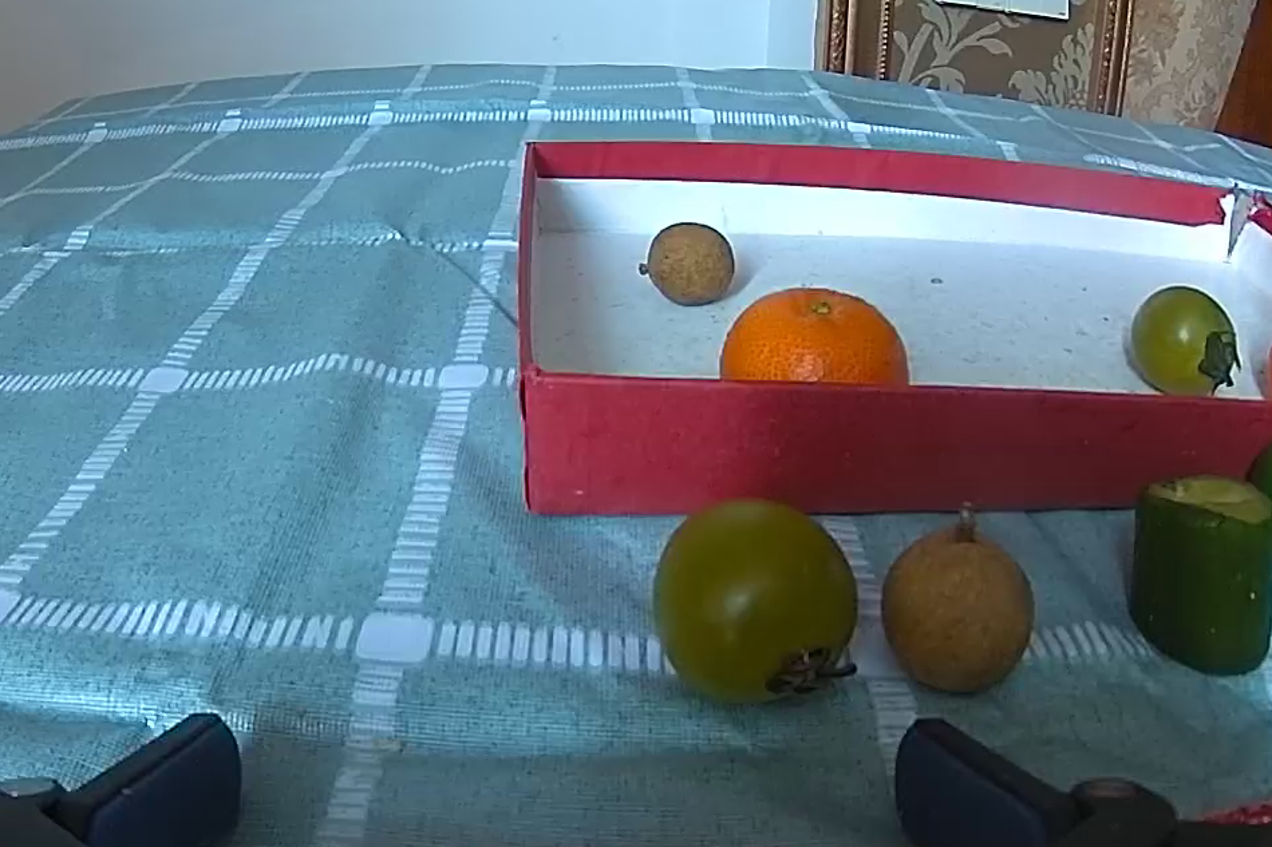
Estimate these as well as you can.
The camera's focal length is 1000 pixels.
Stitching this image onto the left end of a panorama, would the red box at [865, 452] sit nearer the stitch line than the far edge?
yes
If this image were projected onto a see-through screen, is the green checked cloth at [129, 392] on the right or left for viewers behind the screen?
right
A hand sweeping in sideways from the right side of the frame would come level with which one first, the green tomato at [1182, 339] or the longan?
the green tomato
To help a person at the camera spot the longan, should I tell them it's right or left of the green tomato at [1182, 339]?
left
